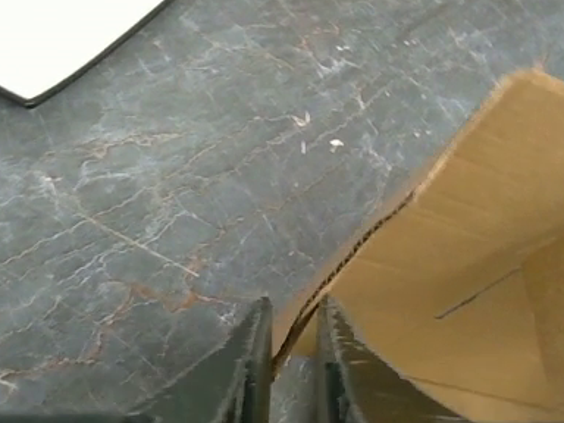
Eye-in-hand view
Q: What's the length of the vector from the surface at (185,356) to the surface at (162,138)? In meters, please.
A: approx 0.110 meters
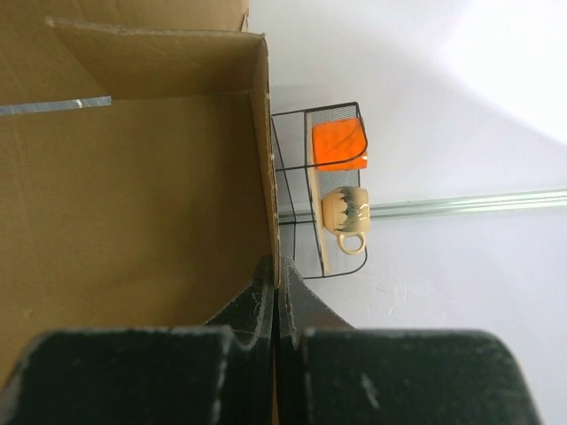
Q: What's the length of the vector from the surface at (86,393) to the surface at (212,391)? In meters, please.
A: approx 0.011 meters
